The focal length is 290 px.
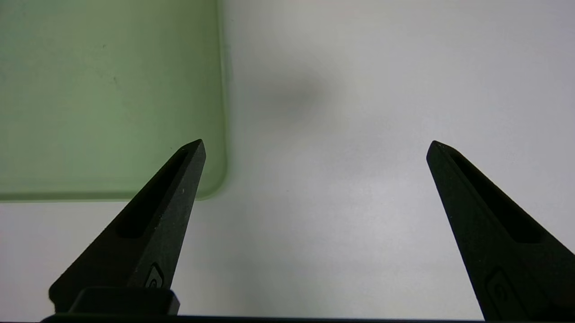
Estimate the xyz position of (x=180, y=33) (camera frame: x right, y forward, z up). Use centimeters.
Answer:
(-10.1, 26.8, 12.1)

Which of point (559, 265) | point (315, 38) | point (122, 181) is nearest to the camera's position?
point (559, 265)

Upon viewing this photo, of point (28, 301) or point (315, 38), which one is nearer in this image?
point (315, 38)

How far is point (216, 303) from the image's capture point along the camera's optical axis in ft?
0.976

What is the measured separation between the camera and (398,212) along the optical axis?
277 millimetres

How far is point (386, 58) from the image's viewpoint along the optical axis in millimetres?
264

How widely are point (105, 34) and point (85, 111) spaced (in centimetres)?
7.5

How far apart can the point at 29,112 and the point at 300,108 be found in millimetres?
262

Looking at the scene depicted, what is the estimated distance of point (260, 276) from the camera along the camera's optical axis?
292 mm

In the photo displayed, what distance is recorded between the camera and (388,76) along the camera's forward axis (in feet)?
0.870

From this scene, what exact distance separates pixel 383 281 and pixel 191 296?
194 mm

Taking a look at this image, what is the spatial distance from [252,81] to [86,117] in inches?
6.51

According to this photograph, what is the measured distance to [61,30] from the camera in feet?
0.883

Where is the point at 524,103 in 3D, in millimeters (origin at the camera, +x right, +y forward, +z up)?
(211, 261, 55)

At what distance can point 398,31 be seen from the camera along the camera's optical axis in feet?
0.855

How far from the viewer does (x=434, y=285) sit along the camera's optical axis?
0.283 m

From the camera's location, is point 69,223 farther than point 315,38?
Yes
